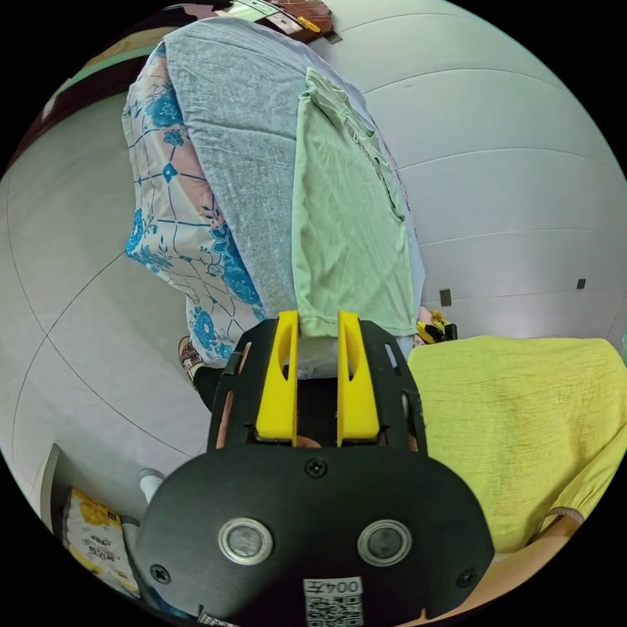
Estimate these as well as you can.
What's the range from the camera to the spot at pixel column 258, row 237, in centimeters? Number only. 17.6
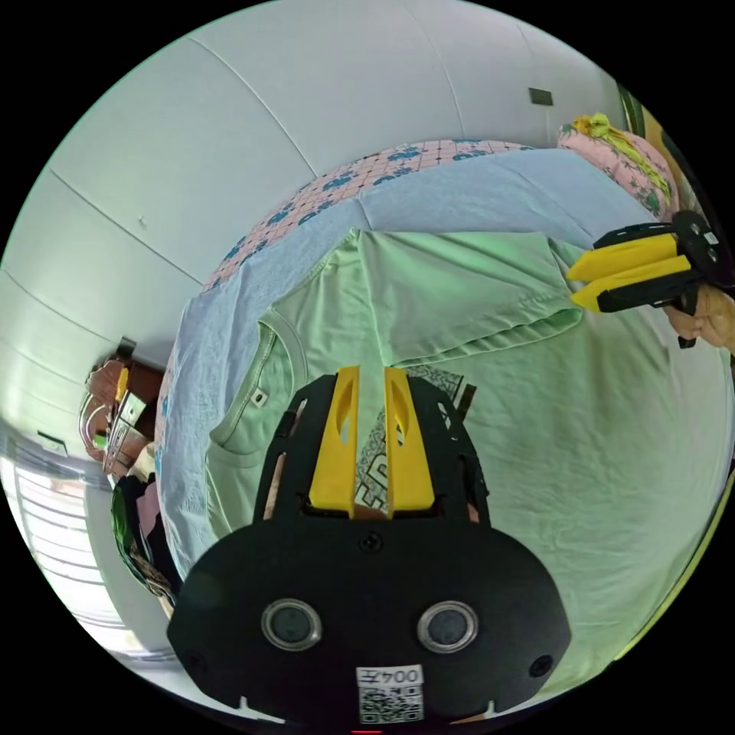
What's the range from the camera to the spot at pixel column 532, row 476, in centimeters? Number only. 12.4
